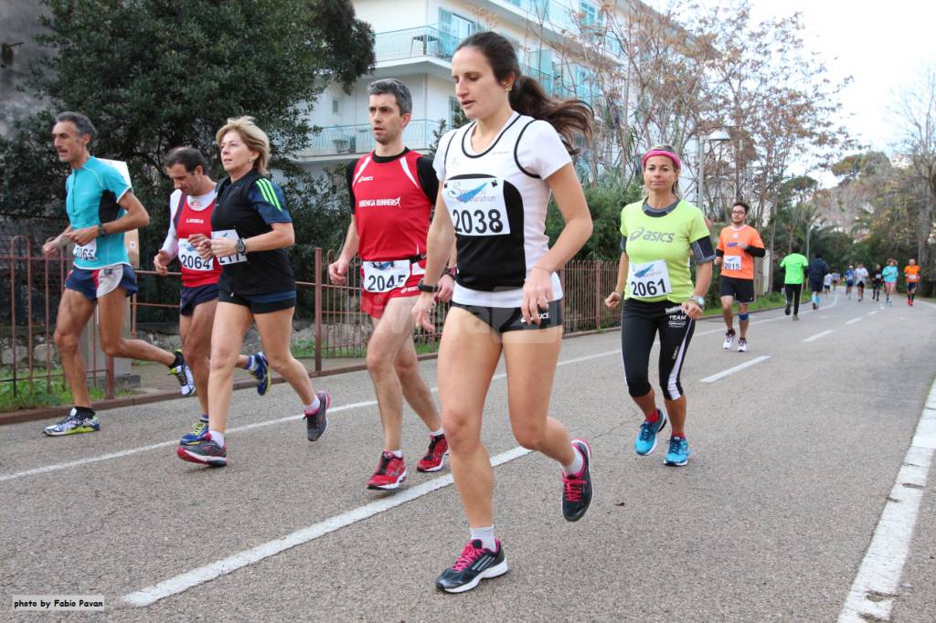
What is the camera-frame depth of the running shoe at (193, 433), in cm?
478.9
